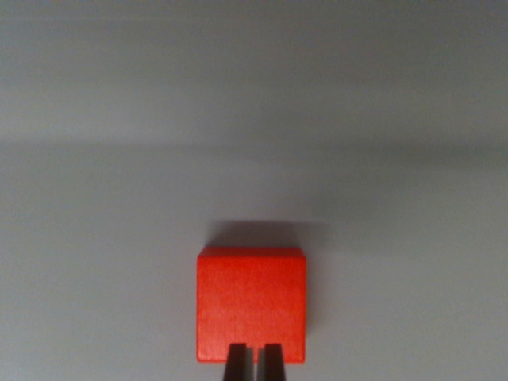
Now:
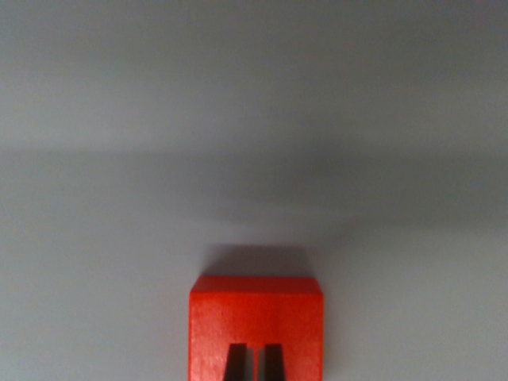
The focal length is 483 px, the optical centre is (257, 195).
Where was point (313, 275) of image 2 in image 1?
[299, 246]
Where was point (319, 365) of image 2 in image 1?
[303, 316]
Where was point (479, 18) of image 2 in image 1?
[435, 32]
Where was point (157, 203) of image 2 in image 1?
[169, 186]
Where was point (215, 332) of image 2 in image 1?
[218, 289]
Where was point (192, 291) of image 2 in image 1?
[199, 257]
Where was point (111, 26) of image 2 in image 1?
[132, 40]
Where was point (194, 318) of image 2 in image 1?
[200, 279]
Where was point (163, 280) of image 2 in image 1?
[174, 250]
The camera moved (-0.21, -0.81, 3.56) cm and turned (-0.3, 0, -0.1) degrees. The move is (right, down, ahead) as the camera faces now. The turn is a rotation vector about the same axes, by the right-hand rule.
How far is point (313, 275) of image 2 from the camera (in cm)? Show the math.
Match in image 1: (299, 246)
Lens distortion: small
Corrected for the turn = (299, 246) rotated by (0.3, 0, 0.1) degrees = (299, 244)
Parallax in y = 244 - 275 = -31 px
Pixels from centre = 244 - 195 = 49 px
Depth = (focal length * move down - pixels from centre * move ahead) / parallax = (483 * (-0.81) - 49 * 3.56) / (-31) = (-391.23 - 174.44) / (-31) = -565.67 / (-31) = 18.2 cm
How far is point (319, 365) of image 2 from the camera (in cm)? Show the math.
Match in image 1: (303, 316)
Lens distortion: small
Corrected for the turn = (303, 316) rotated by (0.3, 0, 0.1) degrees = (303, 313)
Parallax in y = 313 - 365 = -52 px
Pixels from centre = 313 - 195 = 118 px
Depth = (focal length * move down - pixels from centre * move ahead) / parallax = (483 * (-0.81) - 118 * 3.56) / (-52) = (-391.23 - 420.08) / (-52) = -811.31 / (-52) = 15.6 cm
